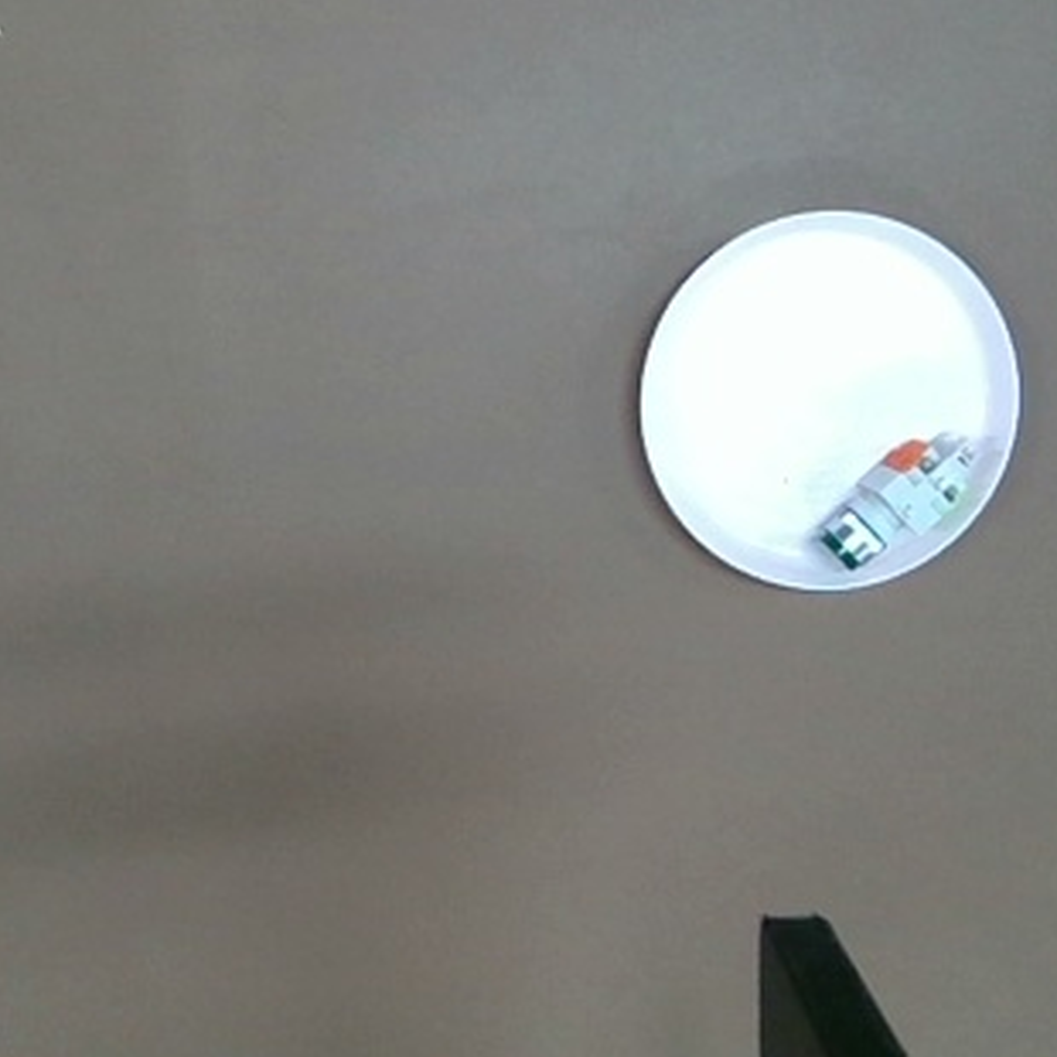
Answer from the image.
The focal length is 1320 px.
Would you mind estimating how wide the white plate is? Answer: 0.184 meters
